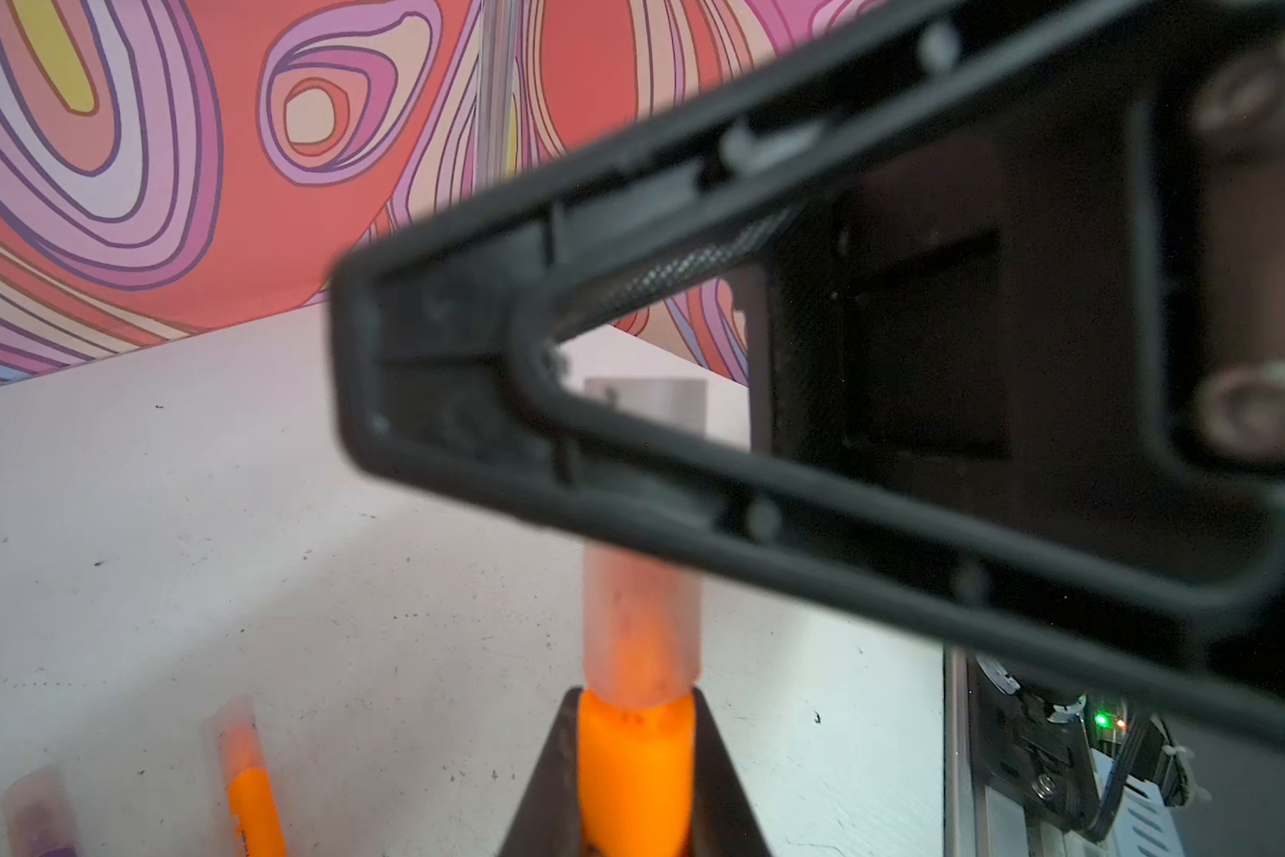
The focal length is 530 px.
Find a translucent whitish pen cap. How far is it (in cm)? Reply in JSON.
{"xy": [36, 808], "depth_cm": 21.9}
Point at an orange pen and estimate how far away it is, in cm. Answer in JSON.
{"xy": [250, 795], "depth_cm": 23.2}
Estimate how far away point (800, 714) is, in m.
0.323
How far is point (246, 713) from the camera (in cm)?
26.4
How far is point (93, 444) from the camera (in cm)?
38.4
